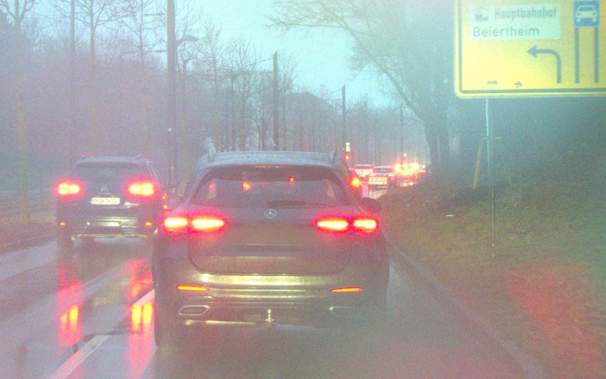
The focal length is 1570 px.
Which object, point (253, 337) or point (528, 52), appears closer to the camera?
point (253, 337)

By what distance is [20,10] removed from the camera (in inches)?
1336

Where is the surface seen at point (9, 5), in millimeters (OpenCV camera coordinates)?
(-6423, -4006, 34271)

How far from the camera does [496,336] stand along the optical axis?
1137 centimetres

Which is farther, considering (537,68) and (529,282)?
(537,68)

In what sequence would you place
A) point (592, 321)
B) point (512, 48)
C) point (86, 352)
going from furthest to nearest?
point (512, 48) > point (592, 321) > point (86, 352)

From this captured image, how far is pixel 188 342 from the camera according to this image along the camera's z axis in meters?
11.5

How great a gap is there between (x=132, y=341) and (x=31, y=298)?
0.80 metres

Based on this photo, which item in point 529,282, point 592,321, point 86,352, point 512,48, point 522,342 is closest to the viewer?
point 86,352

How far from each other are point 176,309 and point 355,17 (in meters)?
10.1

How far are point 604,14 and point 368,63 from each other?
3147 millimetres

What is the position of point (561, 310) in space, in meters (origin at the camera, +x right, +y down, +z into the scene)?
(2.33, 1.08, 14.17)

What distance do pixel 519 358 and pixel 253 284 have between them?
199cm

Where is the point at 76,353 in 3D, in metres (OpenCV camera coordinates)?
(-1.62, 1.16, 11.23)

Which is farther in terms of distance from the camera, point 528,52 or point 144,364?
point 528,52

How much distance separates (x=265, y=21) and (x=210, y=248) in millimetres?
9903

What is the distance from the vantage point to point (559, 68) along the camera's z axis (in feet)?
68.1

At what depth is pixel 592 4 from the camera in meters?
20.7

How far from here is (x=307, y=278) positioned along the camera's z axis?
37.7ft

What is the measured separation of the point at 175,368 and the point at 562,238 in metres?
15.2

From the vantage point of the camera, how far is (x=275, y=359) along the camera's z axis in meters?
11.5

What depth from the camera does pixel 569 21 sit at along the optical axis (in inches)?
815

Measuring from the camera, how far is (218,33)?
68.6 ft
